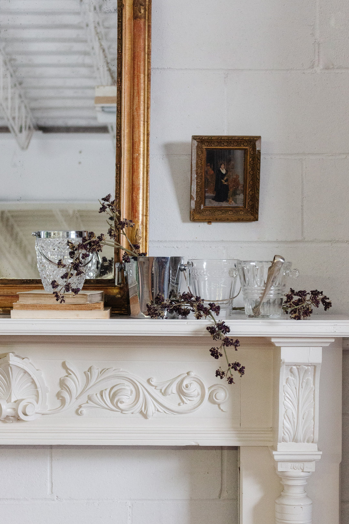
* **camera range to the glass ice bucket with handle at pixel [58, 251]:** 4.3 feet
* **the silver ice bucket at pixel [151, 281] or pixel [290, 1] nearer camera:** The silver ice bucket at pixel [151, 281]
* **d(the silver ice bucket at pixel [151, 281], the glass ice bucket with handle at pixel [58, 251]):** 0.7 feet
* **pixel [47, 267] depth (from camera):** 4.3 feet
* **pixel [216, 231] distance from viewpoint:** 4.8 feet
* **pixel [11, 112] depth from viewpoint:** 4.7 feet
